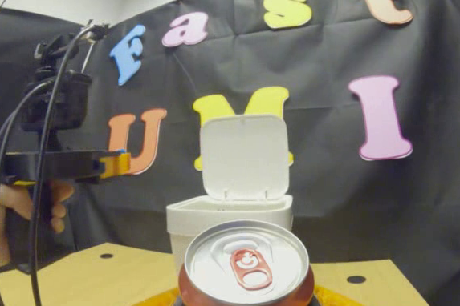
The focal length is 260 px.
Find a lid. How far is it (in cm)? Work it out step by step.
Location: (244, 141)
Endpoints: (201, 157), (288, 157)
Size in pixels = 288 − 201 = 87 px
True size ≈ 18.4 cm
Distance = focal length × true size / size in pixels = 260 × 18.4 / 87 = 55.0 cm
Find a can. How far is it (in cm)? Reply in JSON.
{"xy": [244, 273], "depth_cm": 10.2}
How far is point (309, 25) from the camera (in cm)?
77.7
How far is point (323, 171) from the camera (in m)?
0.75
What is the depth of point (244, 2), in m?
0.87
